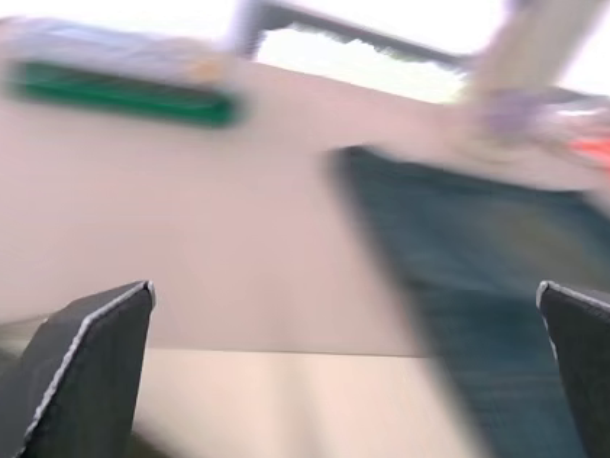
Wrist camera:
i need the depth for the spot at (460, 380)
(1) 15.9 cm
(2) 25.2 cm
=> 2
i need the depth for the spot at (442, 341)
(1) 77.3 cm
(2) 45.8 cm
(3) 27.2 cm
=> 3
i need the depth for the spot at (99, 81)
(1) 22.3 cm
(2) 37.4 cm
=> 2
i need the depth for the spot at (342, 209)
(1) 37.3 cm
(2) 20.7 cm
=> 1
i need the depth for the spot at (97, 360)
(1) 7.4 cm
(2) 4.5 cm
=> 1
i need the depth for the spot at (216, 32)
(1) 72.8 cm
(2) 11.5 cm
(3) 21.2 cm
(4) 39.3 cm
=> 1
